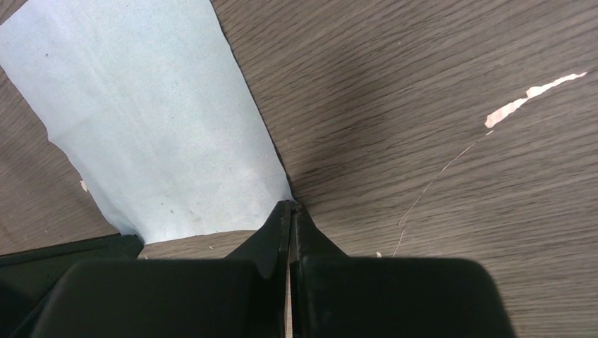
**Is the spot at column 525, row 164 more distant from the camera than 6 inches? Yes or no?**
No.

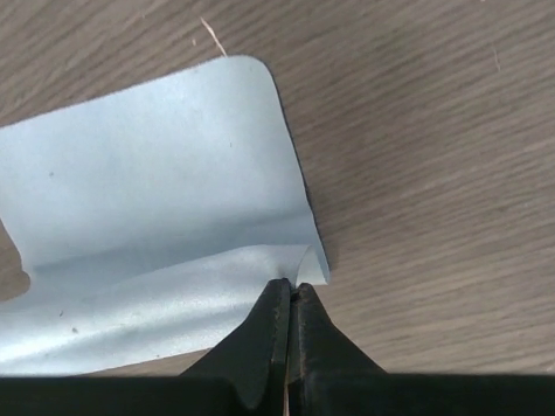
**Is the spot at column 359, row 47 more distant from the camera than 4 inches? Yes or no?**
Yes.

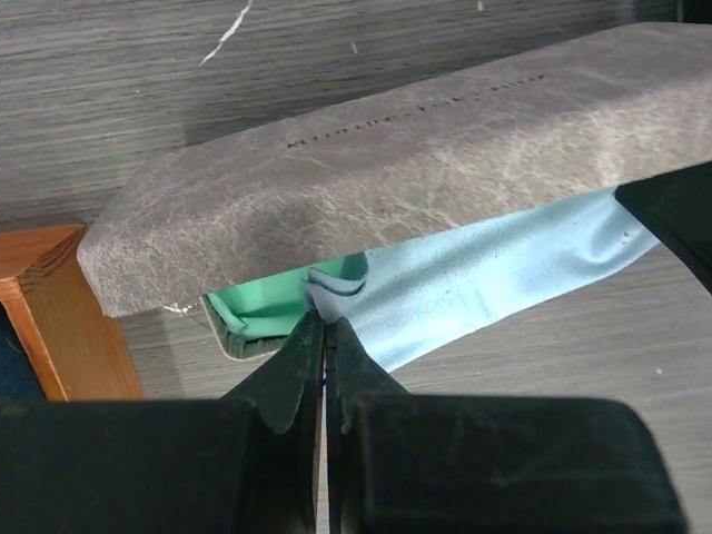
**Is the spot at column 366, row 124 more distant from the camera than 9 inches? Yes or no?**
No.

